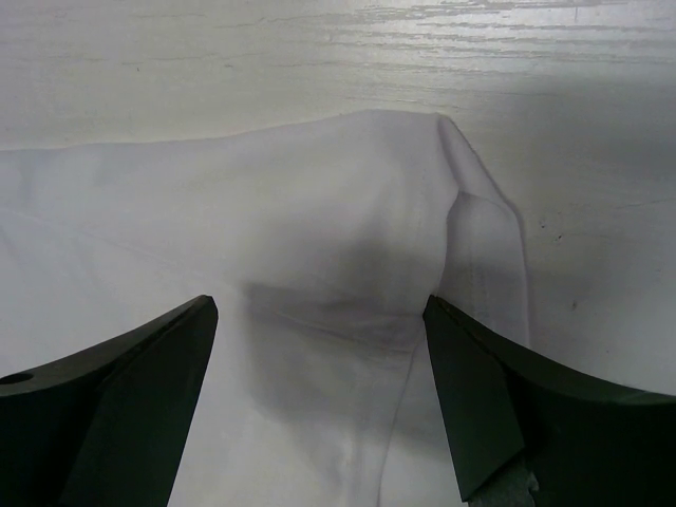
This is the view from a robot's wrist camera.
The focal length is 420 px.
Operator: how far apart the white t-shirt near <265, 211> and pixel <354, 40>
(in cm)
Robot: 6.9
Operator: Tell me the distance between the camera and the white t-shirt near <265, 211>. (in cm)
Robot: 16.2
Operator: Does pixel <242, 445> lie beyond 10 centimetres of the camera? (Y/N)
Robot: Y
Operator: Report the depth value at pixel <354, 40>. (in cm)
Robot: 12.7
